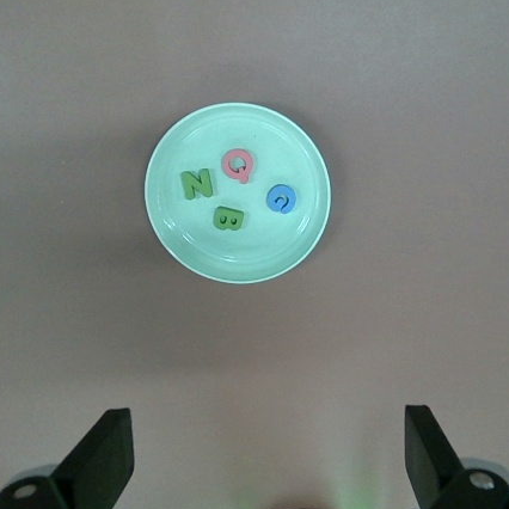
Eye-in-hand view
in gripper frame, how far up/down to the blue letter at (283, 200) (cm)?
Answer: Up 7.0 cm
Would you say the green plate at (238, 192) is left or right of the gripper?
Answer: Left
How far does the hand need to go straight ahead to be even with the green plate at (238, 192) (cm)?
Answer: 36.4 cm
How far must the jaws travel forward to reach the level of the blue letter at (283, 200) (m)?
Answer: 0.363 m
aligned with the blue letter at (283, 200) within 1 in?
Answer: No
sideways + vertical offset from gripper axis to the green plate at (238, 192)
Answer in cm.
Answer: Left 5.3 cm, up 7.8 cm
